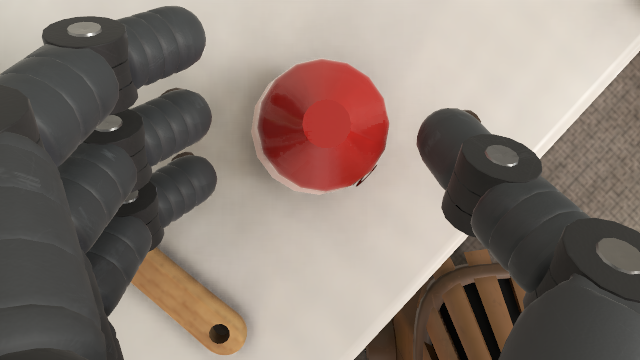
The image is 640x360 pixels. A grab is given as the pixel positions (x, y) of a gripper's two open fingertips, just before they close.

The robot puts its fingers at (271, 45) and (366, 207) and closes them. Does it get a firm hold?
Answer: Yes

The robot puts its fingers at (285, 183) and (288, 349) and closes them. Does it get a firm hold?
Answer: No

